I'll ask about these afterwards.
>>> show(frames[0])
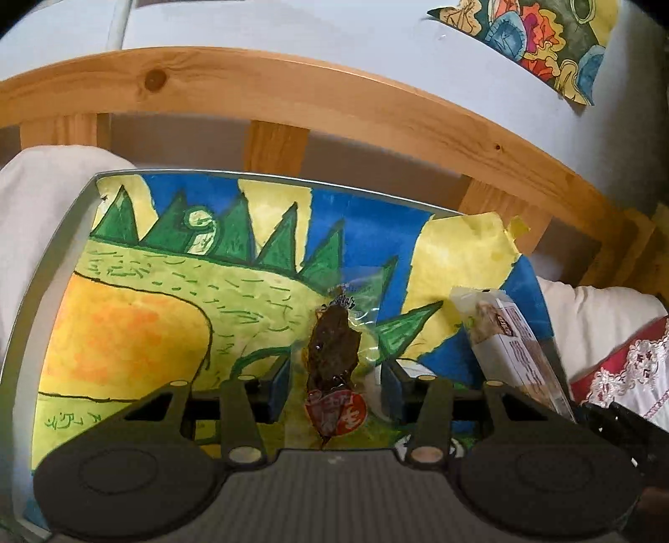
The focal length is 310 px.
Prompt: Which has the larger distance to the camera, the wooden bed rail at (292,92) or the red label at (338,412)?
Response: That would be the wooden bed rail.

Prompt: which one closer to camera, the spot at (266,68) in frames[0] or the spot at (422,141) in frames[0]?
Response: The spot at (266,68) in frames[0] is closest.

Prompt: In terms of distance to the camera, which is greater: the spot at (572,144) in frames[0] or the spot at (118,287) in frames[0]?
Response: That's the spot at (572,144) in frames[0].

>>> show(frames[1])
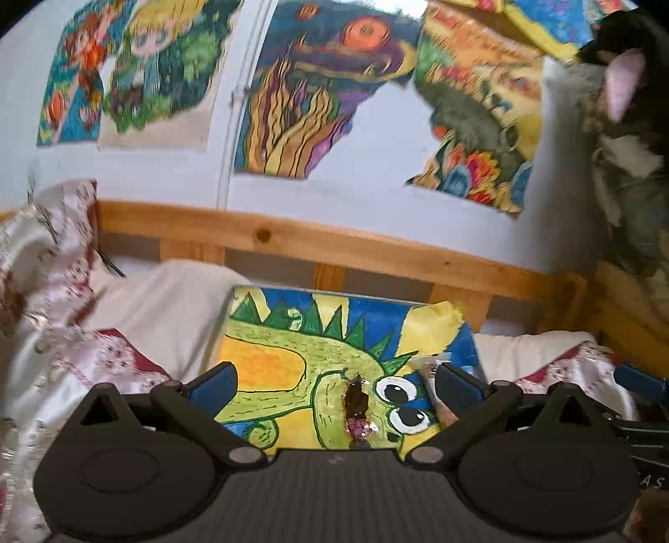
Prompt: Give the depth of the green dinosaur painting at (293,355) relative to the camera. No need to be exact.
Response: That's 39 centimeters.

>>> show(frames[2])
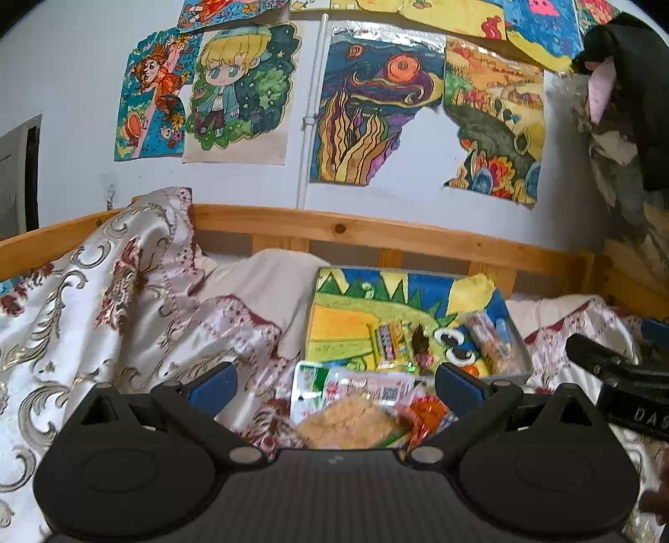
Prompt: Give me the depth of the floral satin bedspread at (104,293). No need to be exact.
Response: About 32 centimeters.

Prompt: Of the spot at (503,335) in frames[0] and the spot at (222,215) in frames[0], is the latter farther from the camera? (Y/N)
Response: Y

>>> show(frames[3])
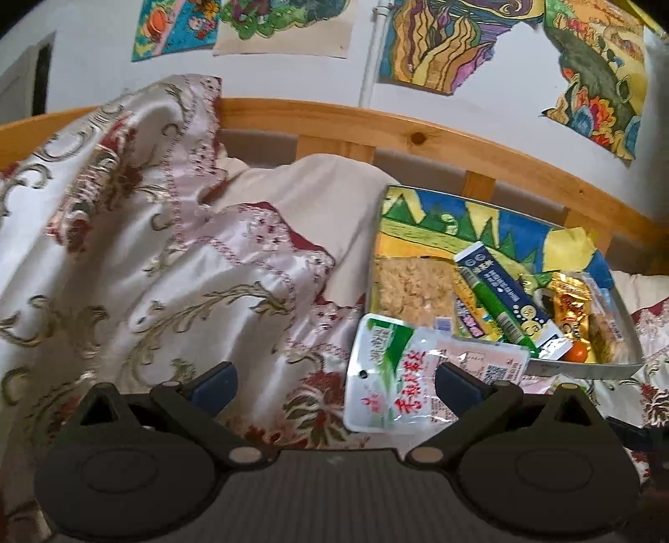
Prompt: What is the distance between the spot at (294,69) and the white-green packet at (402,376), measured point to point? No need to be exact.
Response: approx 50 centimeters

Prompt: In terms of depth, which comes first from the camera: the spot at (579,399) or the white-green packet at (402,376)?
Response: The spot at (579,399) is nearer the lens.

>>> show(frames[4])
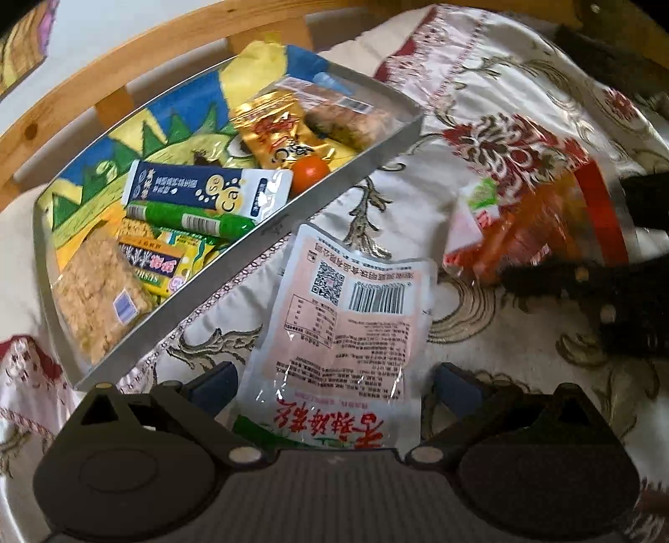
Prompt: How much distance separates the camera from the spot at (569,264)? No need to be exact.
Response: Close to 11 centimeters.

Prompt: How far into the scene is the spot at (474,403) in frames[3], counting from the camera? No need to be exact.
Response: Looks like 10 centimeters.

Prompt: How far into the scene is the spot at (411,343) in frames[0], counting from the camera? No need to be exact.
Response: Close to 20 centimeters.

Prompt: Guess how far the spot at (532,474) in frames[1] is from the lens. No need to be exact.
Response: I'd estimate 5 centimeters.

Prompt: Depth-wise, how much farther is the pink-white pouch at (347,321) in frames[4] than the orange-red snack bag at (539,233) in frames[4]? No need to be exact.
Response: Looks like 5 centimeters.

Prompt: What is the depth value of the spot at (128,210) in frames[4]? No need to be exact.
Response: That's 21 centimeters.

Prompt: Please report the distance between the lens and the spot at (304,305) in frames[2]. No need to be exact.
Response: 53 centimeters or so.

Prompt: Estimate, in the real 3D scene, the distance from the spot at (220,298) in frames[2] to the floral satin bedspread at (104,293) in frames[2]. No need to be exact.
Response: Close to 18 centimeters.

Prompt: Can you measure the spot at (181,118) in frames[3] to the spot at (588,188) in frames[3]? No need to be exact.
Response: Around 59 centimeters, point to point.

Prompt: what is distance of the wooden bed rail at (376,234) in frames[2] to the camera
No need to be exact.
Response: That's 58 centimeters.

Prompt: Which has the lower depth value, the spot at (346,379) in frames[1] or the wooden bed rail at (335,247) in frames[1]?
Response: The spot at (346,379) in frames[1] is closer to the camera.

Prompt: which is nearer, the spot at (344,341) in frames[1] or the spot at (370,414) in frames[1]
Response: The spot at (370,414) in frames[1] is closer.

